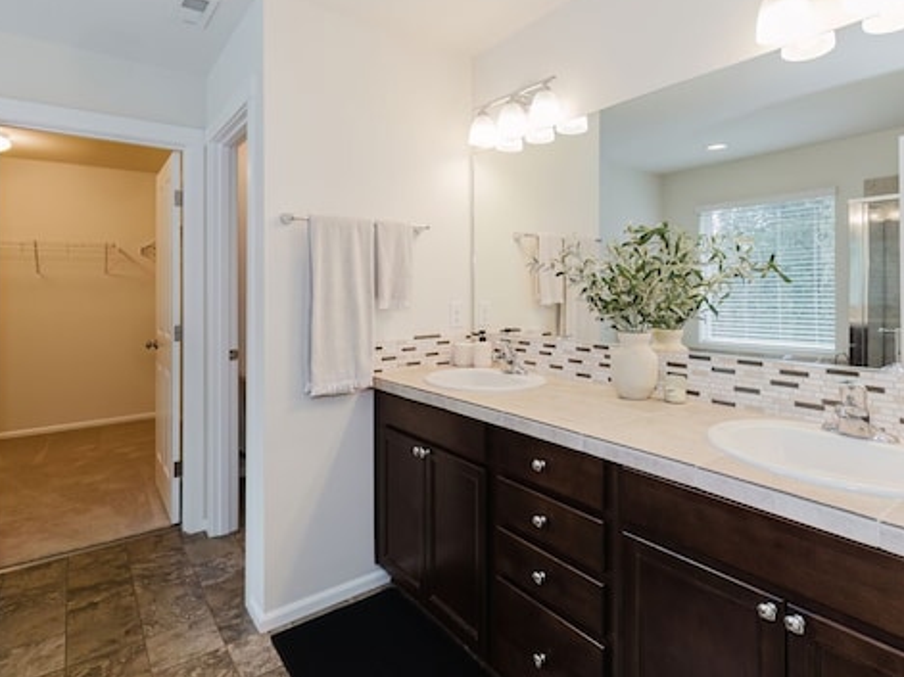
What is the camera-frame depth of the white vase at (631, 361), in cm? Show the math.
Edges: (634, 332), (634, 400)
True span across the view ≈ 22.5 cm
Span in the image = 400 - 332 = 68 px
Focal length ≈ 520 px
Depth = focal length · true span / span in the image = 520 · 22.5 / 68 = 172.1 cm
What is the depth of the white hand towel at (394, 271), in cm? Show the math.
Edges: (394, 222), (394, 310)
True span across the view ≈ 38.5 cm
Span in the image = 310 - 222 = 88 px
Depth = focal length · true span / span in the image = 520 · 38.5 / 88 = 227.5 cm
